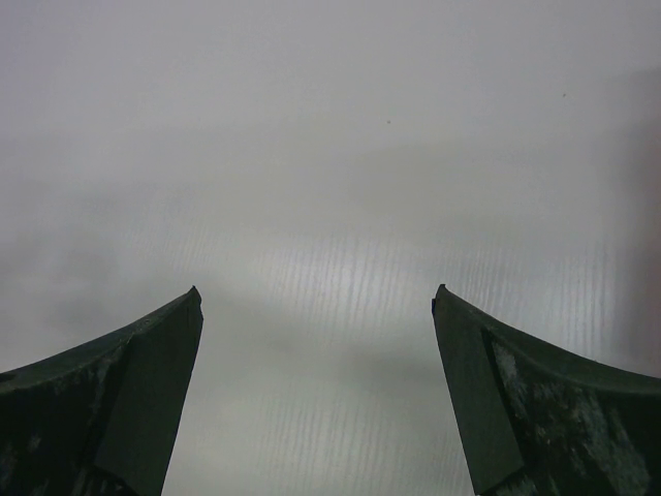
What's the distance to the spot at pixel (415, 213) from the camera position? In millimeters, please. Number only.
245
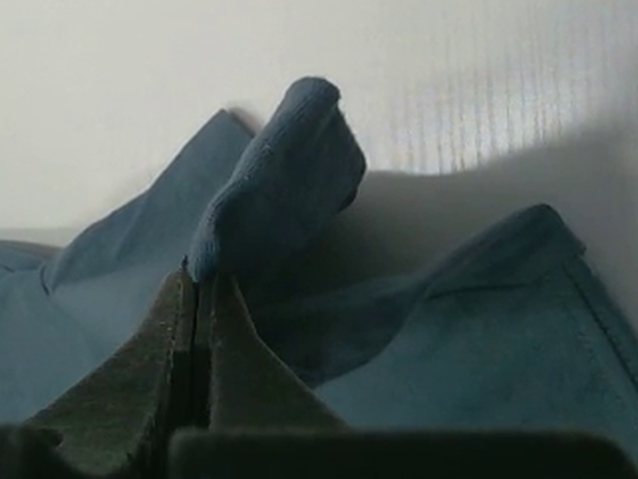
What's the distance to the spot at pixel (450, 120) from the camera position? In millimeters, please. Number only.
247
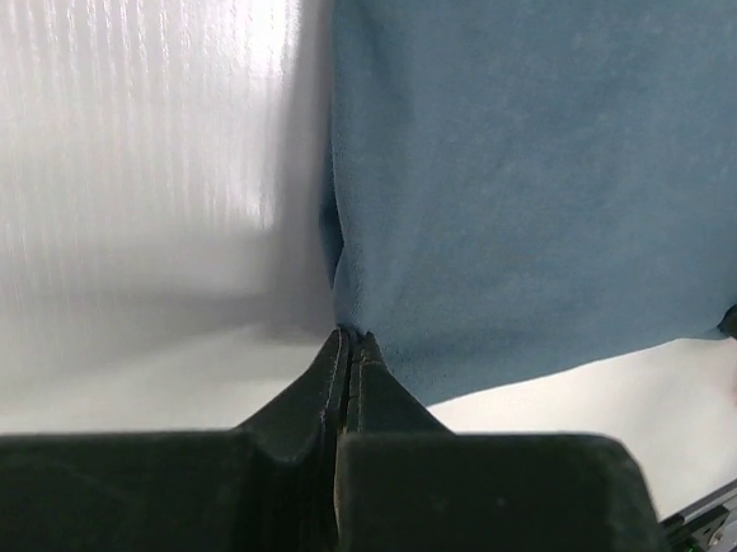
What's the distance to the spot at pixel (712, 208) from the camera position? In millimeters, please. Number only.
233
